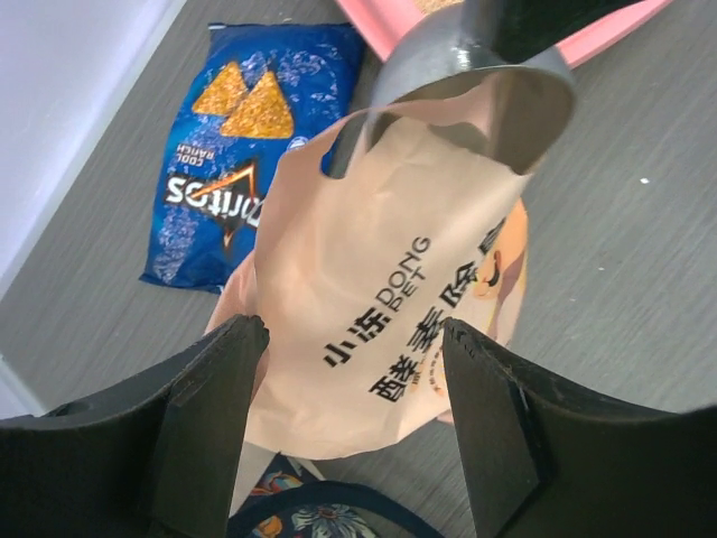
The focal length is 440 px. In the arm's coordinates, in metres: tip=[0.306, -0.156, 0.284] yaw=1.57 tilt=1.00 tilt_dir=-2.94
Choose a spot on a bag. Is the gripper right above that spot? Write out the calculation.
Bag: at (366, 257)
Where the gripper would land: (374, 323)
Offset right in the picture ≈ 0.000 m
Offset up in the picture ≈ 0.026 m
Picture right, in the arm's axes = (cos(yaw), sin(yaw)) = (cos(1.57), sin(1.57)) = (0.001, 1.000)
Picture up, in the arm's axes = (-sin(yaw), cos(yaw)) = (-1.000, 0.001)
Move = offset right × picture right + offset up × picture up = 0.000 × (0.001, 1.000) + 0.026 × (-1.000, 0.001) = (-0.026, 0.000) m
Target = tip + move = (0.306, -0.156) + (-0.026, 0.000) = (0.280, -0.156) m
Distance to move = √((-0.026)² + 0.000²) = 0.026 m
Lined up (within 0.02 m)? 0.026 ≥ 0.02, so no
